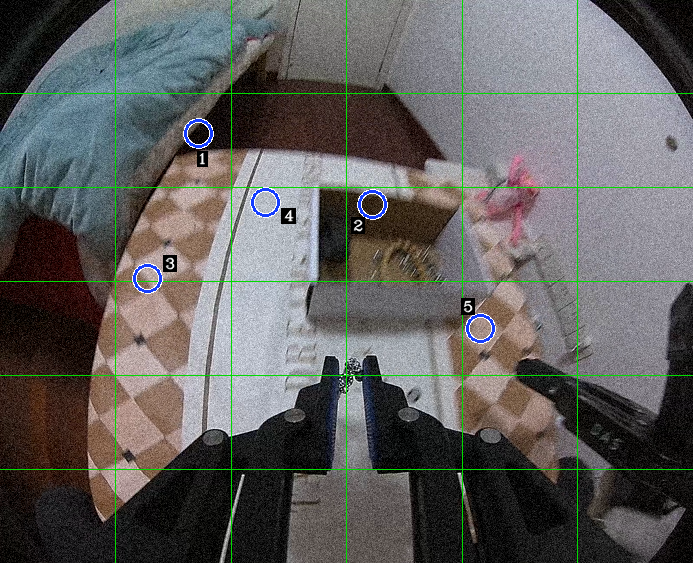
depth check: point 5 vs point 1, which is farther point 1
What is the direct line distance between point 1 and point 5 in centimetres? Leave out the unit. 152.1
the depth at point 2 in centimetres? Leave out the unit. 28.4
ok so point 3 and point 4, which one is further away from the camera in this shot point 4
